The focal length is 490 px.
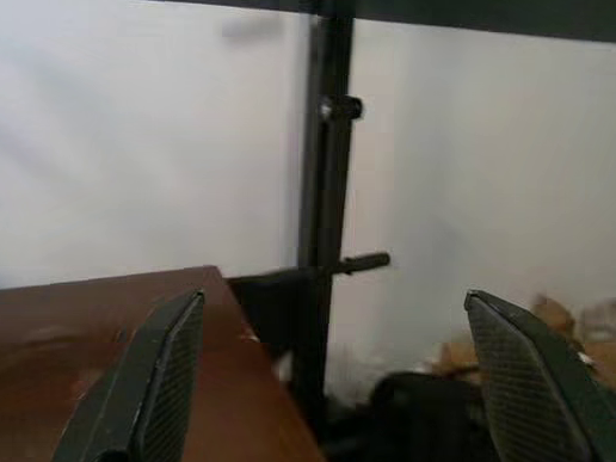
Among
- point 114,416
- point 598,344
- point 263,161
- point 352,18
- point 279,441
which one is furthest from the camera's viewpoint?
point 598,344

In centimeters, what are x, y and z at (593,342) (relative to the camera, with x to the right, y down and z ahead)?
(66.5, 25.9, 116.3)

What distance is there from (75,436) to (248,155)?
822mm

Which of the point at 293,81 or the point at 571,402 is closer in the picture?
the point at 571,402

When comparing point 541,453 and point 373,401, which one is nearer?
point 541,453

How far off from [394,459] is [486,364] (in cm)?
85.9

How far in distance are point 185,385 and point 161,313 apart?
1.5cm

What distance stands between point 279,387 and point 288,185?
23.25 inches

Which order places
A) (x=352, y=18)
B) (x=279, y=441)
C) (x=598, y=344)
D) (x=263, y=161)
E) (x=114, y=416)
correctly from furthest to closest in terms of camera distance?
(x=598, y=344) > (x=263, y=161) > (x=352, y=18) > (x=279, y=441) > (x=114, y=416)

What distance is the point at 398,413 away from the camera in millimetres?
864

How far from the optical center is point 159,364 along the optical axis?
3.08 inches

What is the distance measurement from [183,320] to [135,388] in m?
0.018

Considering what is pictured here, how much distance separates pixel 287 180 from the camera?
0.915 metres

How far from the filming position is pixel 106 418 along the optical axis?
0.229 feet

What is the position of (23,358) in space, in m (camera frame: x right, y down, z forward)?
(-0.231, 0.104, 0.377)

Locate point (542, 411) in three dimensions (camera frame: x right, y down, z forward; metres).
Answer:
(0.037, 0.029, 0.079)

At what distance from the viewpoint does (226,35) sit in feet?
2.558

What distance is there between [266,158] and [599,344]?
887 millimetres

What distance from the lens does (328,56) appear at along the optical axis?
0.679m

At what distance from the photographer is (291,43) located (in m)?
0.825

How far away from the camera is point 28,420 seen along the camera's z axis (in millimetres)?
314

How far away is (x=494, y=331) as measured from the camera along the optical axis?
0.098 metres
